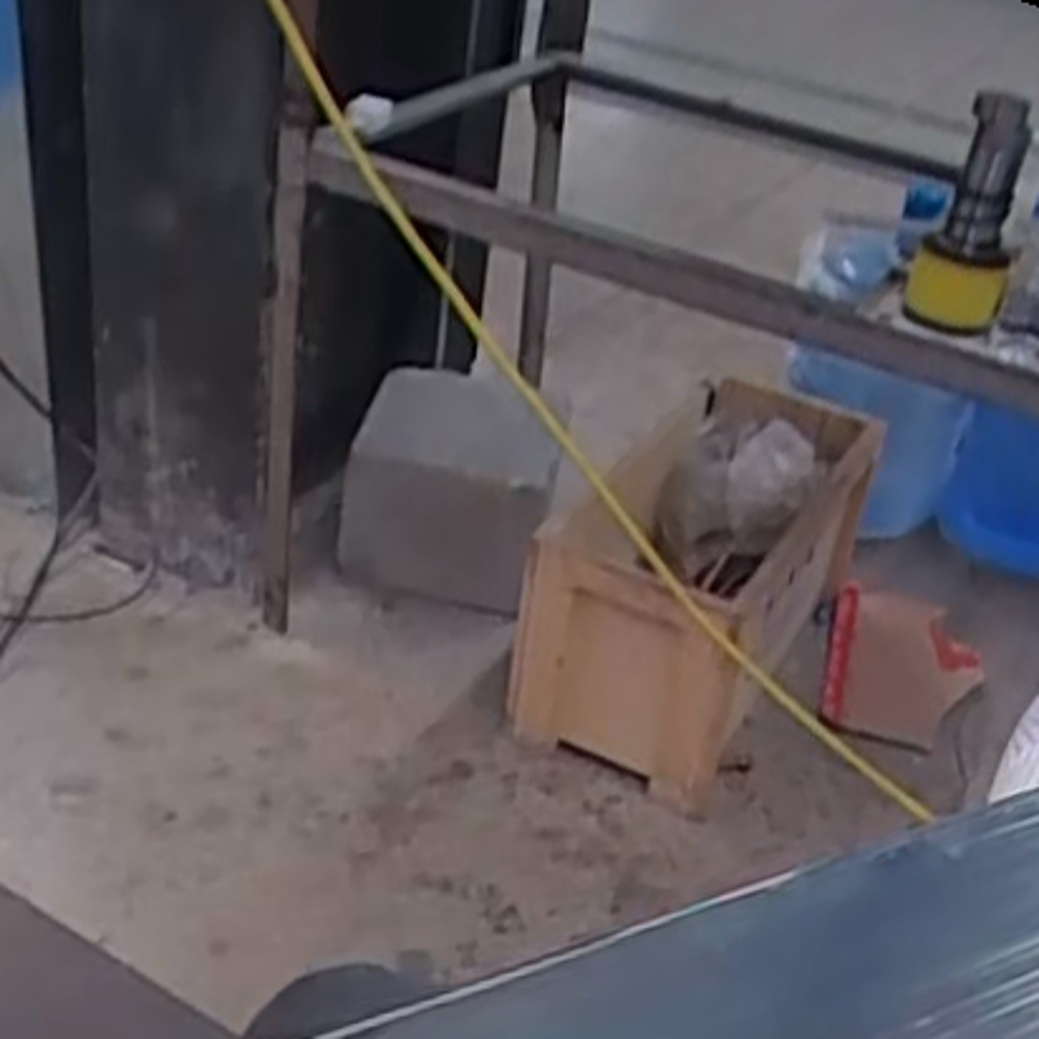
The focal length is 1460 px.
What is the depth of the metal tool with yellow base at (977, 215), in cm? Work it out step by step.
Endpoints: (1011, 93), (942, 332)
Actual size: about 21.9 cm
Size in the image = sqrt((1011 - 942)^2 + (332 - 93)^2) = 249 px
Distance from the camera = focal length * actual size / size in the image = 1460 * 21.9 / 249 = 128.4 cm
